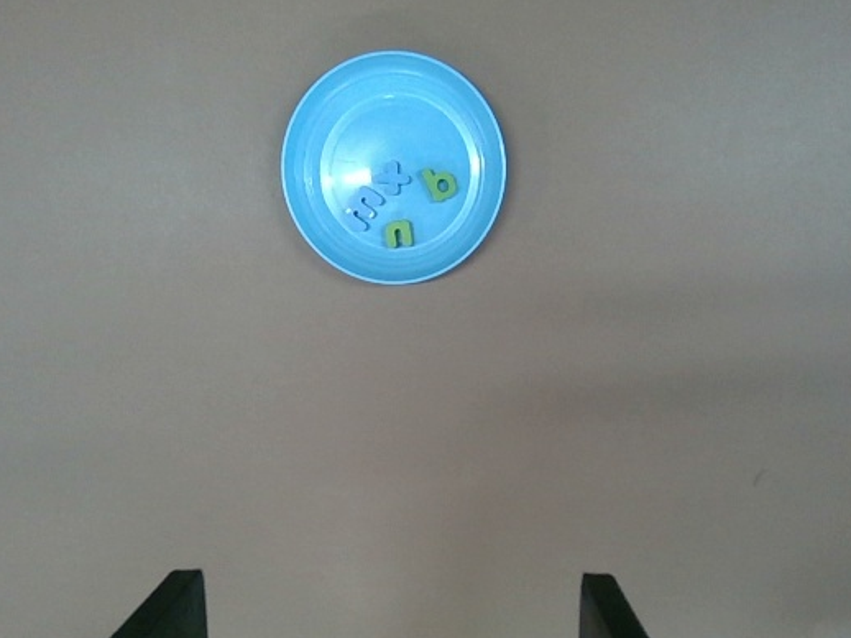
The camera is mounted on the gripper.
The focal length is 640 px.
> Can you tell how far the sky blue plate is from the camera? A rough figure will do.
57 centimeters
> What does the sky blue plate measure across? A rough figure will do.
20 centimeters
